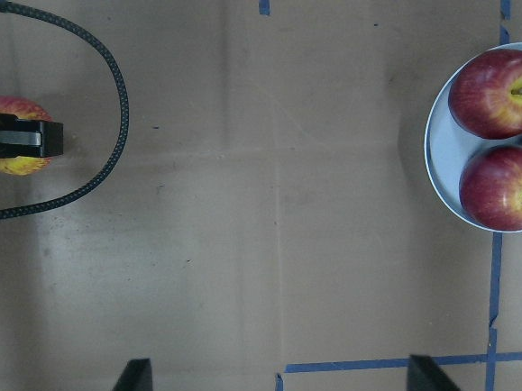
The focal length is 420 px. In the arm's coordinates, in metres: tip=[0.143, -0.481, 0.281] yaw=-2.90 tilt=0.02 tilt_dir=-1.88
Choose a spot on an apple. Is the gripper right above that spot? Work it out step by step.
Apple: at (491, 89)
Going straight down, the gripper lands at: (257, 248)
Offset right in the image ~ 0.196 m
Offset up in the image ~ 0.144 m
Image right, in the arm's axes = (cos(yaw), sin(yaw)) = (cos(-2.90), sin(-2.90)) = (-0.971, -0.239)
Image up, in the arm's axes = (-sin(yaw), cos(yaw)) = (0.239, -0.971)
Move = offset right * image right + offset up * image up = 0.196 * (-0.971, -0.239) + 0.144 * (0.239, -0.971) = (-0.156, -0.187) m
Goal = tip + move = (0.143, -0.481) + (-0.156, -0.187) = (-0.013, -0.668) m
Length of the move = sqrt((-0.156)**2 + (-0.187)**2) = 0.244 m
Lined up (within 0.02 m)? 0.244 >= 0.02, so no
